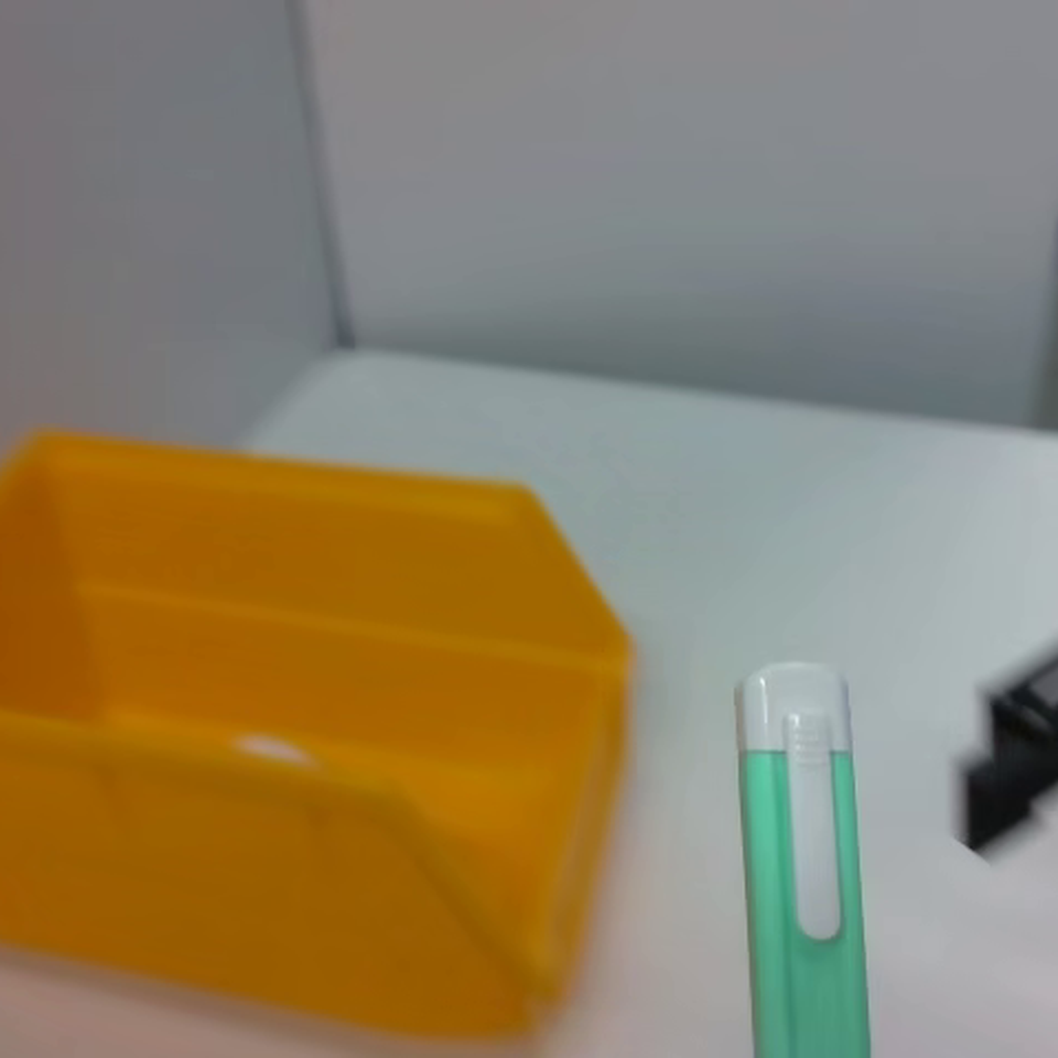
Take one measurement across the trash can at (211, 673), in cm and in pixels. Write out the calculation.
Actual span ≈ 17.4 cm
Opposite edges: (168, 979), (243, 455)
Apparent span = √((243 - 168)² + (979 - 455)²) = 529 px
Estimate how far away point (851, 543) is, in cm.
61.6
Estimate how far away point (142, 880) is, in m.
0.395
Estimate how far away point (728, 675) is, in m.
0.547
